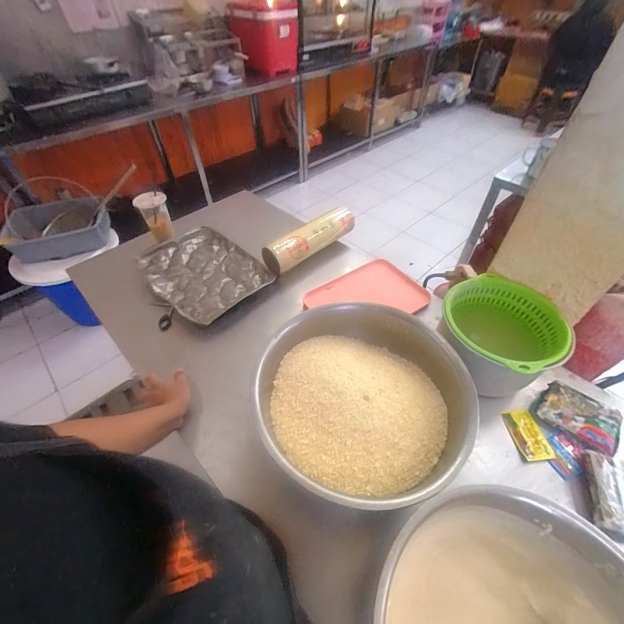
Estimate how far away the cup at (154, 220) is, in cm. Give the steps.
Edges: (143, 193), (172, 238)
True span: about 17.1 cm
Span in the image = sqrt((172 - 143)^2 + (238 - 193)^2) = 54 px
Focal length: about 310 px
Distance = focal length * true span / span in the image = 310 * 17.1 / 54 = 98.2 cm
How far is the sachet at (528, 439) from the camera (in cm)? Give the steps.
Edges: (512, 410), (542, 461)
True span: about 11.6 cm
Span in the image = sqrt((542 - 512)^2 + (461 - 410)^2) = 59 px
Distance = focal length * true span / span in the image = 310 * 11.6 / 59 = 60.9 cm
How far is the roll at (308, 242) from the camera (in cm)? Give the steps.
Edges: (265, 265), (352, 213)
True span: about 31.3 cm
Span in the image = sqrt((352 - 265)^2 + (265 - 213)^2) = 101 px
Distance = focal length * true span / span in the image = 310 * 31.3 / 101 = 96.1 cm
